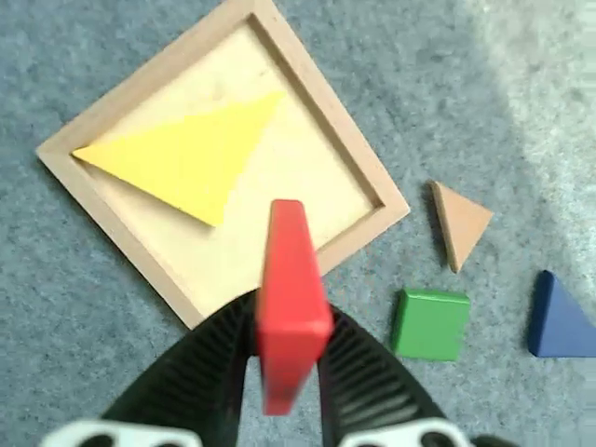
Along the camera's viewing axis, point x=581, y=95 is 20.9 centimeters out.
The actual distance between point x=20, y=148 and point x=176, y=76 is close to 7.8 centimeters.
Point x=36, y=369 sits 21.2 centimeters from the camera.
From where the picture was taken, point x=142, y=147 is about 18.5 centimeters away.
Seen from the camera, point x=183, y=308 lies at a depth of 20.4 centimeters.
